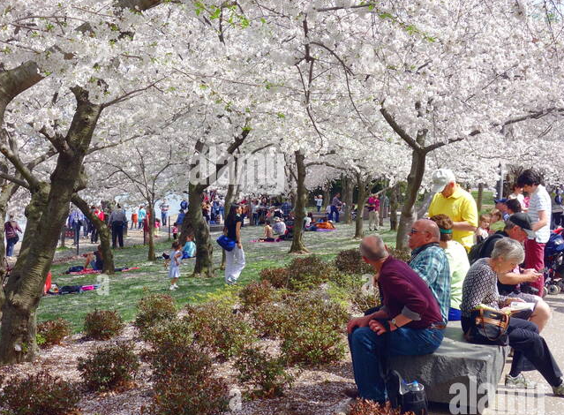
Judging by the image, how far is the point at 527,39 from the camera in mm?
13809

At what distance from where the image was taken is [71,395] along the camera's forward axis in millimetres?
6590

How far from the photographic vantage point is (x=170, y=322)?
31.6 feet

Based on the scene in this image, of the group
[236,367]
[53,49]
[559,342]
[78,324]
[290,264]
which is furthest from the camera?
[290,264]

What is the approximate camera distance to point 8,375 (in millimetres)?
7938

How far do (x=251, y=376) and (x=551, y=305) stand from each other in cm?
615

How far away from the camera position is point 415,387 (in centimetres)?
552

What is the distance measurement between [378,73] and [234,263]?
7.70 m

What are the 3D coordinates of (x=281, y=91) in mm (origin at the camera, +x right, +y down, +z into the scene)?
(-26, -1780, 10846)

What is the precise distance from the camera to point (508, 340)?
6.11 m

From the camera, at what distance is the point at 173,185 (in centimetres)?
2713

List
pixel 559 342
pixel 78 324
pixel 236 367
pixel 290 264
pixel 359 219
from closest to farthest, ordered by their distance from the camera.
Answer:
pixel 236 367
pixel 559 342
pixel 78 324
pixel 290 264
pixel 359 219

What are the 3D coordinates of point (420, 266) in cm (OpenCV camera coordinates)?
(117, 50, 609)

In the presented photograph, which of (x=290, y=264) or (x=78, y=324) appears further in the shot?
(x=290, y=264)

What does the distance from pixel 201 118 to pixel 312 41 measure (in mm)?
11012

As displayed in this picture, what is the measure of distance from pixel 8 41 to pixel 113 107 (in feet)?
30.5

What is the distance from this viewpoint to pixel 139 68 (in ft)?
25.2

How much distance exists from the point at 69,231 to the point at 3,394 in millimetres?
32116

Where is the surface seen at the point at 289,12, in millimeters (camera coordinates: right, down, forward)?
(69, -1902, 6922)

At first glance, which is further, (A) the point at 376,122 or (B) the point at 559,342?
(A) the point at 376,122

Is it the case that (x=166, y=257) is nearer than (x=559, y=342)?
No

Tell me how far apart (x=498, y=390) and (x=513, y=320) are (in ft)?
2.67

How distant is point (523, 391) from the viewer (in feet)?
21.4
